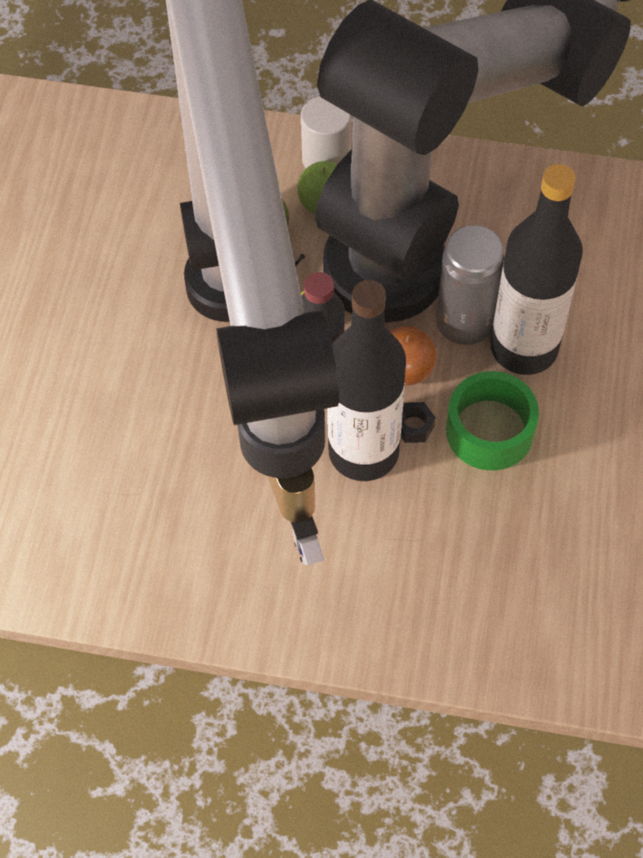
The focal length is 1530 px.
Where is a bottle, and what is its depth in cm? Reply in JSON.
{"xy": [537, 280], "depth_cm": 151.5}
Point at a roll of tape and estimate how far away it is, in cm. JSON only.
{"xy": [501, 393], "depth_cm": 164.3}
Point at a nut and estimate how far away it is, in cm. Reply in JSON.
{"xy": [420, 413], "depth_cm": 164.2}
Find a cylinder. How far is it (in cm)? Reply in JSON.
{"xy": [324, 132], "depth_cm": 173.5}
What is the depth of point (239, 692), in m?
2.143
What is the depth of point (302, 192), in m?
1.746
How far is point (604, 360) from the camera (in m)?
1.684
